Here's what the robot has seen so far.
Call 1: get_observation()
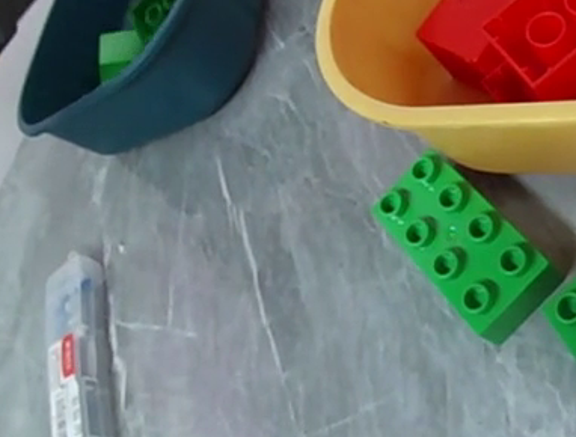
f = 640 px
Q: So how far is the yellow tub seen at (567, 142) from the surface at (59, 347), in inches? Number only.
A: 11
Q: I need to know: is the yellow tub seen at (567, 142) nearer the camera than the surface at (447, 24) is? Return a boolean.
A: true
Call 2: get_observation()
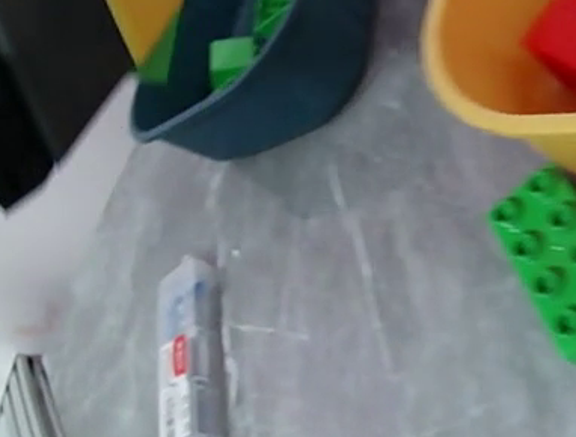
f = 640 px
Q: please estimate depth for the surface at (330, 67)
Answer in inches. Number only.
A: 12
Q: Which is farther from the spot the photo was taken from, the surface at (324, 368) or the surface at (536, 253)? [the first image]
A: surface at (324, 368)
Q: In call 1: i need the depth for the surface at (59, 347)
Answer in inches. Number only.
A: 13
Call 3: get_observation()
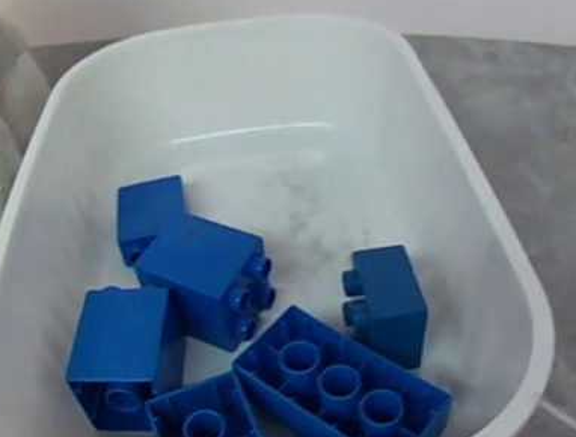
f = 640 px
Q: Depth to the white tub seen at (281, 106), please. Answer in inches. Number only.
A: 13
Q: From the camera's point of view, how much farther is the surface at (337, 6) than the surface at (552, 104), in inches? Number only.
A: 3
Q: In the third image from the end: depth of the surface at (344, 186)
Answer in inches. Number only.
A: 10
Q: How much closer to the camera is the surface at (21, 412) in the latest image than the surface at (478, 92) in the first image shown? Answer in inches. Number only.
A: 2
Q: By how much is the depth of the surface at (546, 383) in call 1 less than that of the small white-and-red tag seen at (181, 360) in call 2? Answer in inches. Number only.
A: 6
